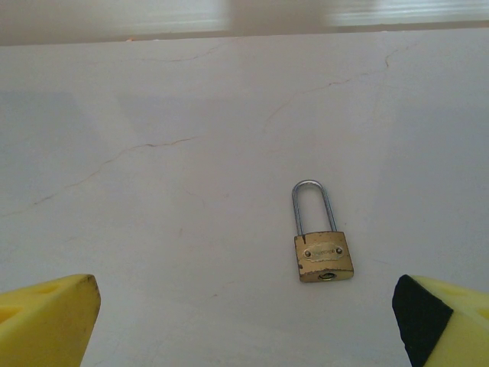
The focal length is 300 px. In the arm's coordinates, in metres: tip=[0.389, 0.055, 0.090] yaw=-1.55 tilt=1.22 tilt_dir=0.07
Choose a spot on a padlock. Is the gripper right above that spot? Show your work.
Padlock: pixel (323, 254)
Spot straight below the gripper: (269, 355)
Gap right in the image ≈ 0.034 m
Gap up in the image ≈ 0.047 m
Image right, in the arm's axes = (cos(yaw), sin(yaw)) = (cos(-1.55), sin(-1.55)) = (0.021, -1.000)
Image up, in the arm's axes = (-sin(yaw), cos(yaw)) = (1.000, 0.021)
Move = gap right · image right + gap up · image up = 0.034 · (0.021, -1.000) + 0.047 · (1.000, 0.021) = (0.048, -0.033) m
Goal = tip + move = (0.389, 0.055) + (0.048, -0.033) = (0.437, 0.022) m
Distance to move = √(0.048² + (-0.033)²) = 0.058 m
Lined up (within 0.02 m)? 0.058 ≥ 0.02, so no
